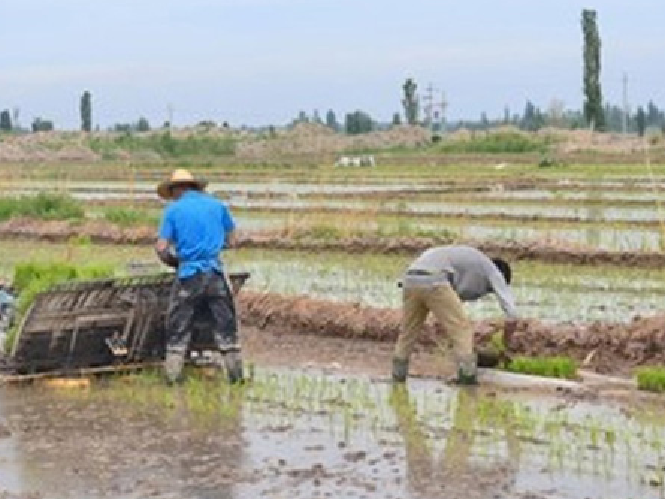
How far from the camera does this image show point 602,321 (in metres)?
11.9

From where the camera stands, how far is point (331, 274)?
55.1 feet

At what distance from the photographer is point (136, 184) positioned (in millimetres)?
39102

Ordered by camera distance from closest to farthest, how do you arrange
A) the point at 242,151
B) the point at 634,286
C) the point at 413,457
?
the point at 413,457 < the point at 634,286 < the point at 242,151

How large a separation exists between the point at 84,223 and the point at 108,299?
43.3ft

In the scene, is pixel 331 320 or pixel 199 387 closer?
pixel 199 387

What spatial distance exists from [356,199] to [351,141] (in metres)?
44.3

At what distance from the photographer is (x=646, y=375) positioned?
9.35 meters

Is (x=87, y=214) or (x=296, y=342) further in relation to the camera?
(x=87, y=214)

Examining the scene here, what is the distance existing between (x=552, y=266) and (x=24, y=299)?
7624 millimetres

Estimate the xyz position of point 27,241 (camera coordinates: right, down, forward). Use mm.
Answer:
(-4381, -118, 22819)

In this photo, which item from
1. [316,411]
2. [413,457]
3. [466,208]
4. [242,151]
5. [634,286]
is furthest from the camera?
[242,151]

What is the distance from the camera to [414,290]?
380 inches

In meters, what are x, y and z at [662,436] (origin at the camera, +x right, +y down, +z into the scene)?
(1.65, 0.94, 7.98)

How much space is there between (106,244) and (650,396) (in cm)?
1345

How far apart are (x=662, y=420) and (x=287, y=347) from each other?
4.15 m

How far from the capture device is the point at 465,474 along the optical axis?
728 centimetres

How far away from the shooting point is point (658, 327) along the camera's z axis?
10581 mm

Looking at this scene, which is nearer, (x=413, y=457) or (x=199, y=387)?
(x=413, y=457)

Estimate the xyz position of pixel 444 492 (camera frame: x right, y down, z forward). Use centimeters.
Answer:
(48, 105, 691)

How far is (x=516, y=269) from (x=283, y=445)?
875 cm

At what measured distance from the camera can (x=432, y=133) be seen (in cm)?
7473

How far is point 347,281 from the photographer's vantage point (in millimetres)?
15989
